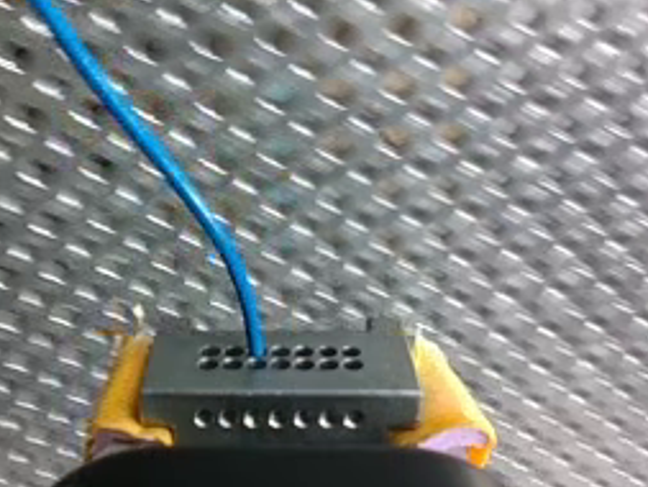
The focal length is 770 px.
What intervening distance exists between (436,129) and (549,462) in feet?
0.61

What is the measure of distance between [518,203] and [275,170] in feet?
0.30

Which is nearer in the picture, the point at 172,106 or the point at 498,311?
the point at 172,106

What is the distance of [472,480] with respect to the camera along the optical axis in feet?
0.27

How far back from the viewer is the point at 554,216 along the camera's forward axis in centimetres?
29.5

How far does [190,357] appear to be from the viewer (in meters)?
0.12

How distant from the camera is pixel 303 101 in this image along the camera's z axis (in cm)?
25.5

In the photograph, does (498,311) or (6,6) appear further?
(498,311)

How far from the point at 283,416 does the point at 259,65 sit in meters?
0.16

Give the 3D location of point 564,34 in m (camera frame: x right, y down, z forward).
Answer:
(0.078, -0.068, 0.258)

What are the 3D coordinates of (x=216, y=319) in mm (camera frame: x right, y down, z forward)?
(-42, 29, 295)

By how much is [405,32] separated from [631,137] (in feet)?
0.31

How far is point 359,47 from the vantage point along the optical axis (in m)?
0.25

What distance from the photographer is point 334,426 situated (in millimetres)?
112

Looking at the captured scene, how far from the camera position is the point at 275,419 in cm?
11.2

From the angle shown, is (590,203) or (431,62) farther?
(590,203)

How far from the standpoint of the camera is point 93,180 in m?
0.26

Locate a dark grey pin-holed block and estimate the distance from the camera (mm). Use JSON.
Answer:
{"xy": [283, 380], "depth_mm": 111}

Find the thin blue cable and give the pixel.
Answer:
(137, 134)
